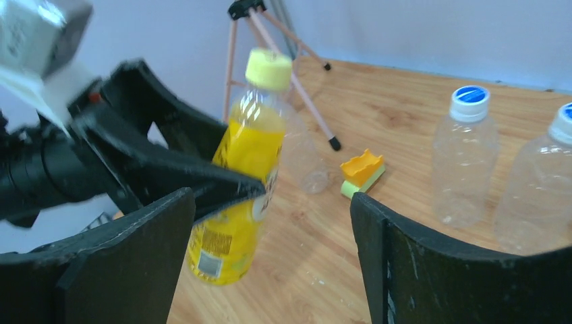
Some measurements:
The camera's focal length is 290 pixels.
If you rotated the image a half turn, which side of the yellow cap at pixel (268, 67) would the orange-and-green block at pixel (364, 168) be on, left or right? Left.
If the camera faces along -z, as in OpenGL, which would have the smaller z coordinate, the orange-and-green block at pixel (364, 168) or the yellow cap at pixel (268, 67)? The orange-and-green block.
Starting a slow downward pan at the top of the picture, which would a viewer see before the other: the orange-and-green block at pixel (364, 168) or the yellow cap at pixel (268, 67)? The yellow cap.
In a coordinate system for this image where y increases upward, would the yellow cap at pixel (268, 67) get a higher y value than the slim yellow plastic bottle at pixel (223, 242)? Yes.
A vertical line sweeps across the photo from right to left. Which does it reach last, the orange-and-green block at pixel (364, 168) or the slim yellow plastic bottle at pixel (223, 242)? The slim yellow plastic bottle.
